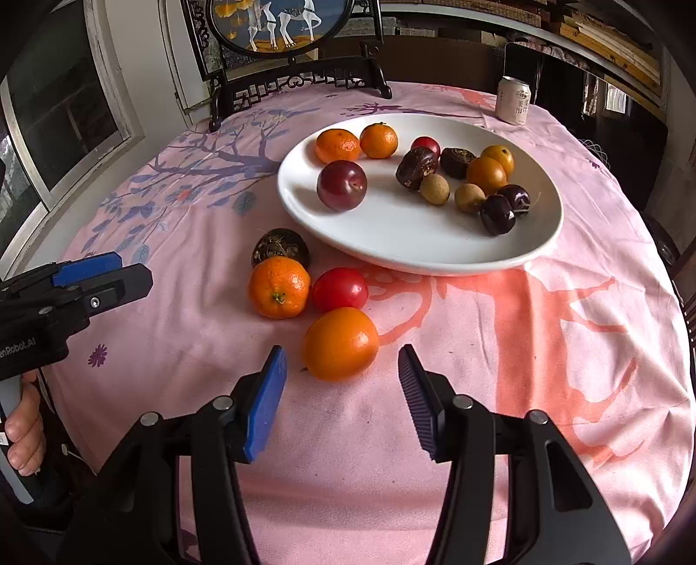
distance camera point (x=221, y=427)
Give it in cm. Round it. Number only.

6

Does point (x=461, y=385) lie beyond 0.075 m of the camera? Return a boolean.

True

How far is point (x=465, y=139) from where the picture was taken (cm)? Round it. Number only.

26

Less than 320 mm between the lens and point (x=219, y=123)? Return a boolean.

False

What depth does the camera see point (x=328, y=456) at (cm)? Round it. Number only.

11

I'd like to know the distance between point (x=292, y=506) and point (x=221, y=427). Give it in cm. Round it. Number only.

8

